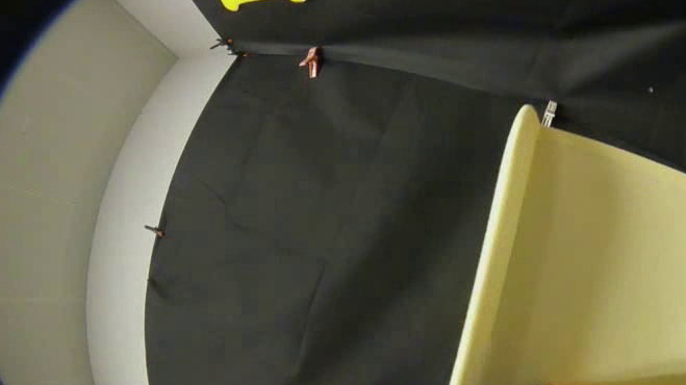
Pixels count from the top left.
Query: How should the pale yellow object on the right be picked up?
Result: Grip it by its raised rim and lift slowly, watching out for the clip beside its corner.
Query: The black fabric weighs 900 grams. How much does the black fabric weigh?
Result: The black fabric weighs 900 grams.
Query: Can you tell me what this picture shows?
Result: It shows a black sheet of fabric held by several small clips, with a pale yellow tray or bin on the right and a light wall on the left.
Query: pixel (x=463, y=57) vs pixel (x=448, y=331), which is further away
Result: The more distant is pixel (x=463, y=57).
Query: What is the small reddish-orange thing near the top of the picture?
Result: It looks like a small clamp or clip attached to the black fabric.
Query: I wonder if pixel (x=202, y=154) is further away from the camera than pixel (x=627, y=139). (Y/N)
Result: Y
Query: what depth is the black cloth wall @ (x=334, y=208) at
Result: Somewhere near 34.0 inches.
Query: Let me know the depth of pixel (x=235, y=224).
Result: That's 37.4 inches.
